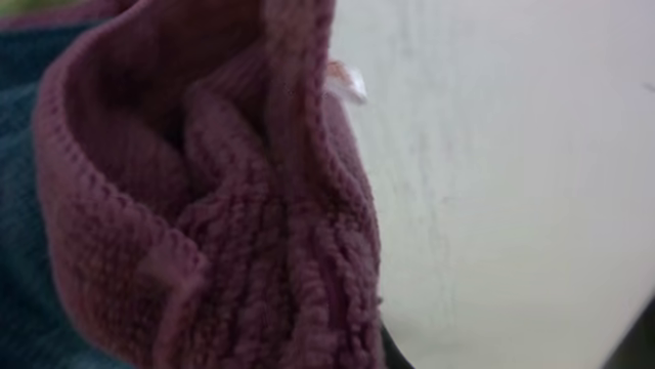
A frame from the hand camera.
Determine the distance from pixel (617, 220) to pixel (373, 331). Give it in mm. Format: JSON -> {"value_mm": 360}
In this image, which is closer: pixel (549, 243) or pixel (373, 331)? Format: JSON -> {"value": "pixel (373, 331)"}
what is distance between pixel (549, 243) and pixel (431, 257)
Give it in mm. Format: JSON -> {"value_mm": 142}
